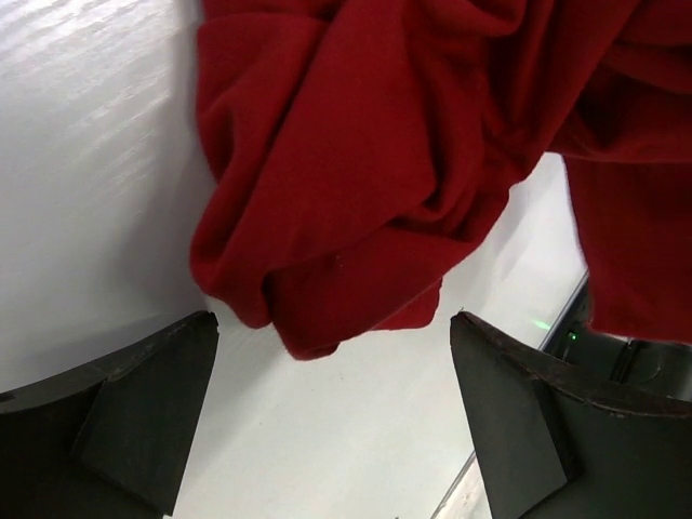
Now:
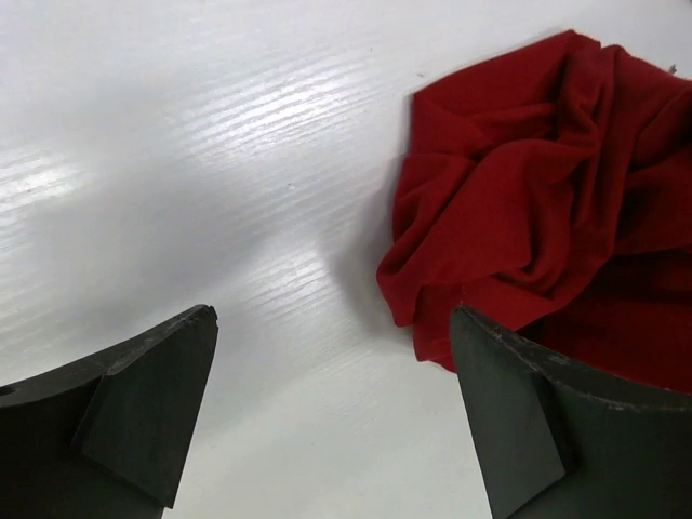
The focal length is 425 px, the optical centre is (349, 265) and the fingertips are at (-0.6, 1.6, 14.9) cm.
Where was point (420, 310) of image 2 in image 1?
[276, 302]
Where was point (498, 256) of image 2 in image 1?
[388, 190]
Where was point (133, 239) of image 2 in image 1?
out of view
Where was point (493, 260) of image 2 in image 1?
[380, 201]
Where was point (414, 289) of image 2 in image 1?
[256, 281]
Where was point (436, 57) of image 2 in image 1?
out of view
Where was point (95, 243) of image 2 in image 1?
out of view
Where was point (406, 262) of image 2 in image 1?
[233, 233]
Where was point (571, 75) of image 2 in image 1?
out of view
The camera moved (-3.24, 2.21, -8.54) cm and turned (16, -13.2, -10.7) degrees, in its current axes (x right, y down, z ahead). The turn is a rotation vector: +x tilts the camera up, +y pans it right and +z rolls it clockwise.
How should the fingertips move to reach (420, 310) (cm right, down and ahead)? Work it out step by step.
Match in image 1: (276, 302)
Lens distortion: small
Corrected for the turn = (276, 302) rotated by (-16, 13.2, 10.7) degrees = (356, 420)
Parallax in y = 420 - 310 = 110 px
Pixels from centre = 420 - 265 = 155 px
Depth = (focal length × move down - pixels from centre × move ahead) / parallax = (425 × 2.21 - 155 × (-8.54)) / 110 = (939.25 - (-1323.7)) / 110 = 2262.95 / 110 = 20.6 cm
Right of the camera = (x - centre x) × depth / focal length = (420 - 349) × 20.6 / 425 = 3.4 cm
Down from the camera = (y - centre y) × depth / focal length = (310 - 265) × 20.6 / 425 = 2.2 cm
From the fingertips = (right, down, depth) - fingertips = (3.4, 2.2, 20.6) - (-0.6, 1.6, 14.9) = (4.0, 0.6, 5.7) cm
Is that point where the fingertips would close? no
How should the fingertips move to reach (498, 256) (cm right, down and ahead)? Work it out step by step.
Match in image 1: (388, 190)
Lens distortion: small
Corrected for the turn = (388, 190) rotated by (-16, 13.2, 10.7) degrees = (493, 327)
Parallax in y = 327 - 256 = 71 px
Pixels from centre = 327 - 265 = 62 px
Depth = (focal length × move down - pixels from centre × move ahead) / parallax = (425 × 2.21 - 62 × (-8.54)) / 71 = (939.25 - (-529.48)) / 71 = 1468.73 / 71 = 20.7 cm
Right of the camera = (x - centre x) × depth / focal length = (498 - 349) × 20.7 / 425 = 7.3 cm
Down from the camera = (y - centre y) × depth / focal length = (256 - 265) × 20.7 / 425 = -0.4 cm
From the fingertips = (right, down, depth) - fingertips = (7.3, -0.4, 20.7) - (-0.6, 1.6, 14.9) = (7.9, -2.0, 5.8) cm
Is that point where the fingertips would close? no
